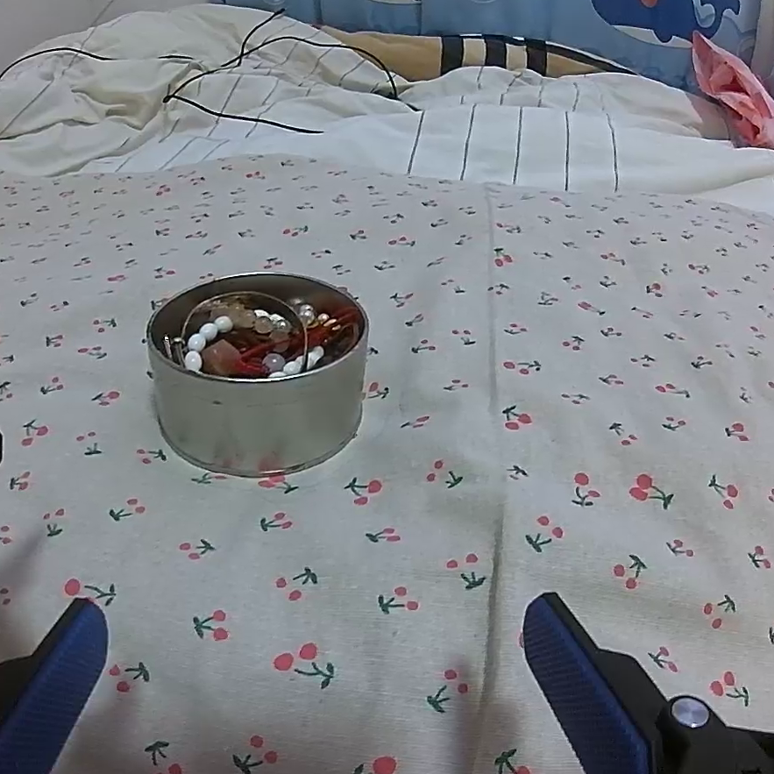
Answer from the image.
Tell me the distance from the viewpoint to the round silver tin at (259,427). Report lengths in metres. 0.21 metres.
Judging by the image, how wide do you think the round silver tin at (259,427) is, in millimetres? 89 millimetres.
